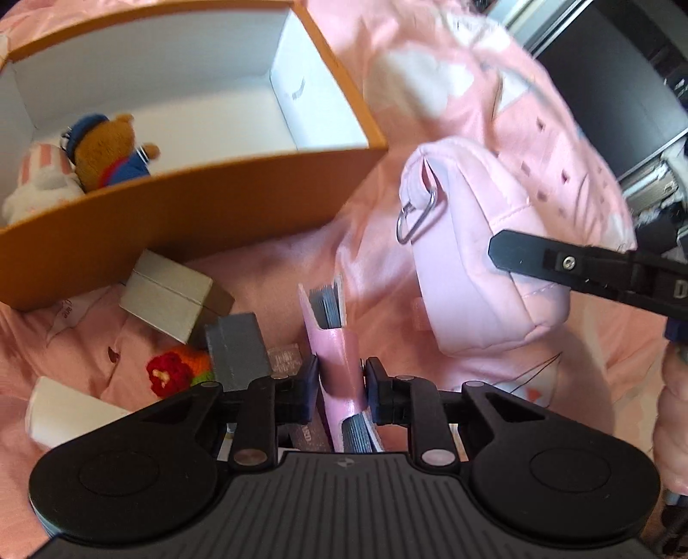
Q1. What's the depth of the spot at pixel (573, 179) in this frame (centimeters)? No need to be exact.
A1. 30 cm

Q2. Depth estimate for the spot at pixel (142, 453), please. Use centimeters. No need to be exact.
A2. 5 cm

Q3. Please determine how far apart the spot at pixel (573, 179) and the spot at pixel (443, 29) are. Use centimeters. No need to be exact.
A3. 38 cm

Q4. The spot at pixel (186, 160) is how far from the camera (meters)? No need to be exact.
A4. 0.25 m

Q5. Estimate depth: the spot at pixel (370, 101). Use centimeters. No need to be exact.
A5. 32 cm

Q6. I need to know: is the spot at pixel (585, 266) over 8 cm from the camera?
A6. Yes

